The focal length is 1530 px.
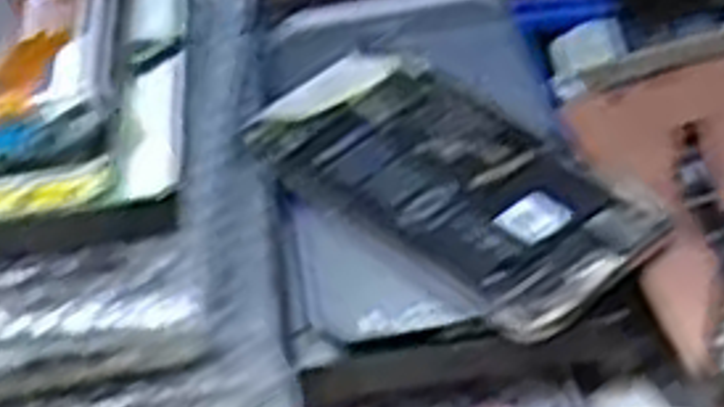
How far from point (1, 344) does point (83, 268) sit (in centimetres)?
3.4

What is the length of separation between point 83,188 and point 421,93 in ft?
0.528

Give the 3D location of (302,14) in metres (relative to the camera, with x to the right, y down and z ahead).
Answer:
(-0.022, -0.070, 0.571)

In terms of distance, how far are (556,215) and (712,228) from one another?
0.049m

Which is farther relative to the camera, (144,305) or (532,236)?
(532,236)

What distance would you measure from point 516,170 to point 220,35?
0.110 m

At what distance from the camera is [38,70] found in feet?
1.440

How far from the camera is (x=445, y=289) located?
0.469m

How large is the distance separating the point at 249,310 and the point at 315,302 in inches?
1.03

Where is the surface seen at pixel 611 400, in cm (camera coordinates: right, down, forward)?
(8.1, 6.4, 49.5)

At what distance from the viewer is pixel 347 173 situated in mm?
509

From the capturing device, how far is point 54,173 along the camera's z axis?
0.412 metres

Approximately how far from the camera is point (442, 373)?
1.548ft

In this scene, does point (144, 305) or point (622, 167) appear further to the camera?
point (622, 167)

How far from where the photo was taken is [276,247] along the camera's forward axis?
0.497 meters

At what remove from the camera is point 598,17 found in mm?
588

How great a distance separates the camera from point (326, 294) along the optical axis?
1.583 feet

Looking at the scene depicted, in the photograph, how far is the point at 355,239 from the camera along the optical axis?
490 mm

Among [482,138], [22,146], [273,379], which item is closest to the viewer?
[22,146]

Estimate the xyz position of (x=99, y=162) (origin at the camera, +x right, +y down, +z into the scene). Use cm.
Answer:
(-7.0, -1.1, 41.2)

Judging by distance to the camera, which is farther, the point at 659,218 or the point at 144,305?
the point at 659,218

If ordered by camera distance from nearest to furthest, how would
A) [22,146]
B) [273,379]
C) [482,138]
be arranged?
[22,146]
[273,379]
[482,138]
